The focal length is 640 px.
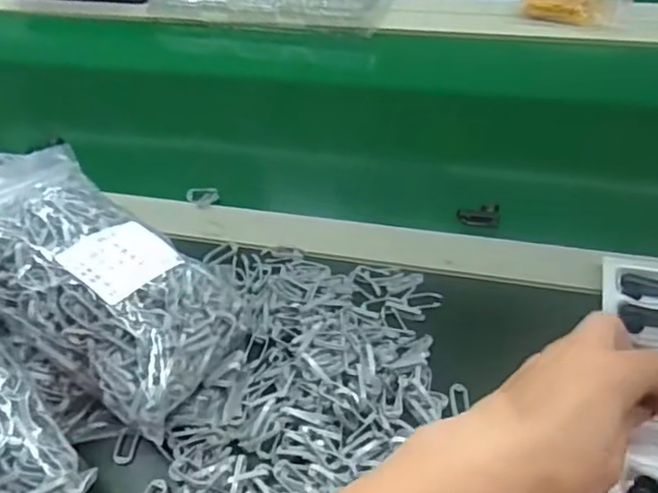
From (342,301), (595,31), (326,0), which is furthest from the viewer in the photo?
(326,0)

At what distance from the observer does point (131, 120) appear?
1156 mm

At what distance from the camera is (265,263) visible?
522mm

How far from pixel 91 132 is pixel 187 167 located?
0.576ft

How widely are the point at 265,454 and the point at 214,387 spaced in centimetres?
6.3

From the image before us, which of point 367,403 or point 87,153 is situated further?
point 87,153

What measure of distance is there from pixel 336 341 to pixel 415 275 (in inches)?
3.67

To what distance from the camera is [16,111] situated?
1.127 m

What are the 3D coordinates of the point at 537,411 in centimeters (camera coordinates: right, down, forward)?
(10.2, 8.1, 30.8)

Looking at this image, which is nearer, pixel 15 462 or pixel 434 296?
pixel 15 462

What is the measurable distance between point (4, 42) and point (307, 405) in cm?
90.8

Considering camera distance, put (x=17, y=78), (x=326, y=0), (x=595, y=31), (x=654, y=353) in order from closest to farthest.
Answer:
(x=654, y=353) < (x=595, y=31) < (x=326, y=0) < (x=17, y=78)

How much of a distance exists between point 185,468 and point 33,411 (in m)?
0.100

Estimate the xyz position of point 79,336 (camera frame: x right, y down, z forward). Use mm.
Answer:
(-155, 56, 400)

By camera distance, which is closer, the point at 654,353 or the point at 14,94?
the point at 654,353

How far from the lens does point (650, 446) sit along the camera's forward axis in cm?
40.5

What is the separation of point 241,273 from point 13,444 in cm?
20.3

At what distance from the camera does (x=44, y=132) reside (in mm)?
1148

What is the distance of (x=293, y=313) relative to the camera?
47.9 centimetres

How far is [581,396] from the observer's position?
303 millimetres

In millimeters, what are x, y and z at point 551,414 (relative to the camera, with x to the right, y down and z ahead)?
(107, 81, 303)

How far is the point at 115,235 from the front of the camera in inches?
17.00

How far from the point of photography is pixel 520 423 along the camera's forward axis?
30.7cm
